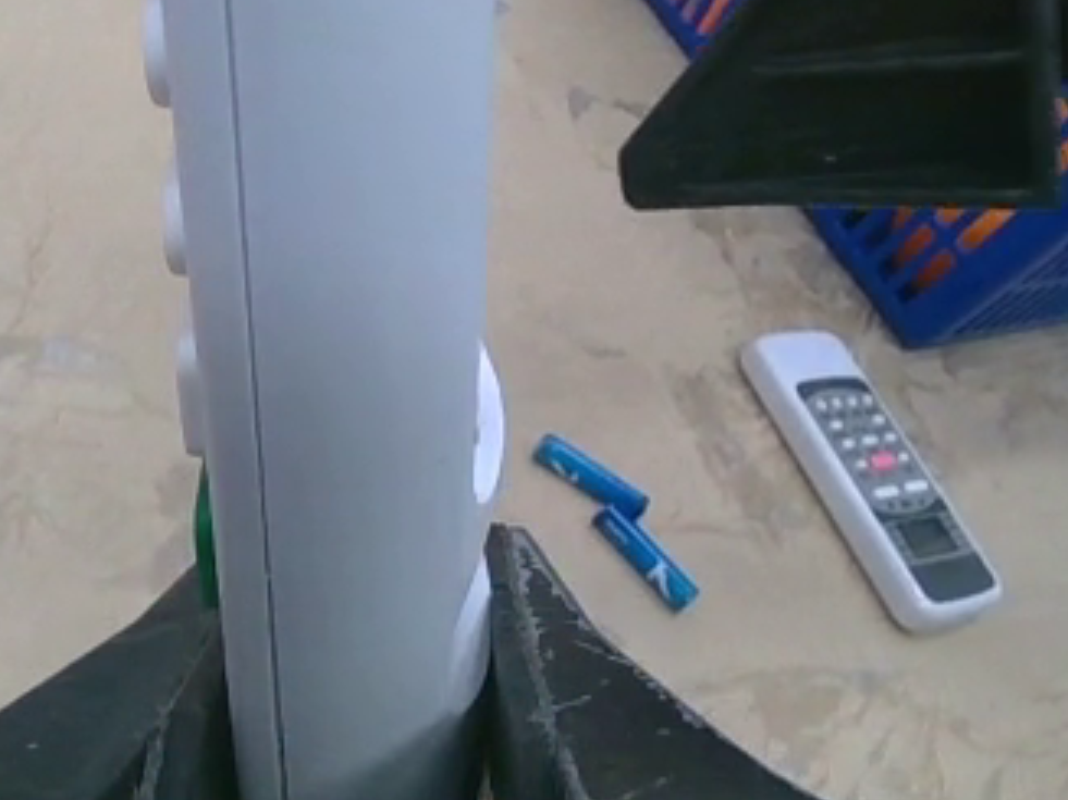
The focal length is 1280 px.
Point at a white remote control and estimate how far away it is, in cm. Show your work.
Position in the image: (925, 563)
Opposite edges: (783, 335), (959, 622)
Apparent size = √((959 − 783)² + (622 − 335)²) = 337 px
Real size ≈ 13.3 cm
Depth = focal length × real size ÷ apparent size = 1280 × 13.3 ÷ 337 = 50.5 cm
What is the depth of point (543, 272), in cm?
51.6
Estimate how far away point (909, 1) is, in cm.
21.2
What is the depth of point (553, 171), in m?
0.564
